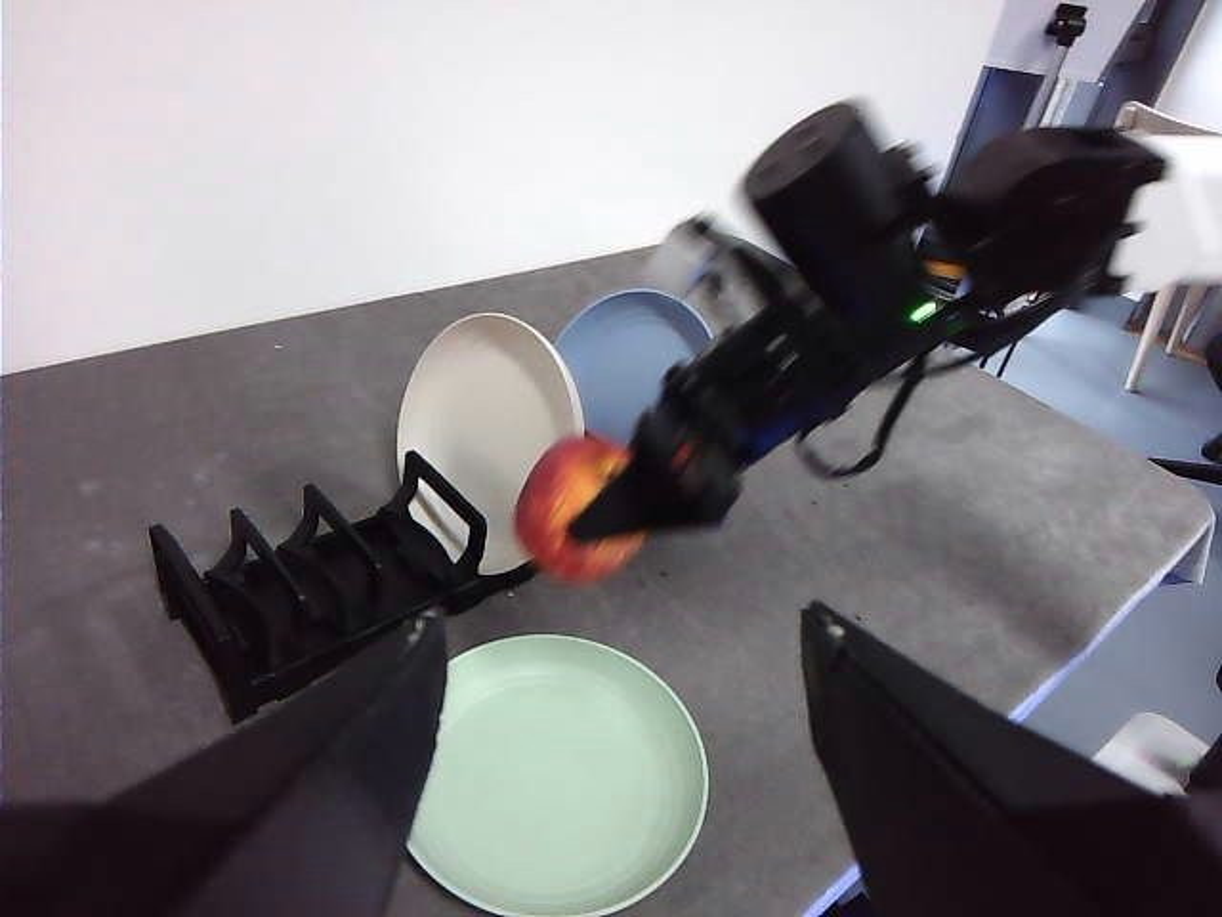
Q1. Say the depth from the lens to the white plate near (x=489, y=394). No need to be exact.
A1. 69 cm.

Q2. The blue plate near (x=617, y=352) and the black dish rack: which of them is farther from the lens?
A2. The blue plate.

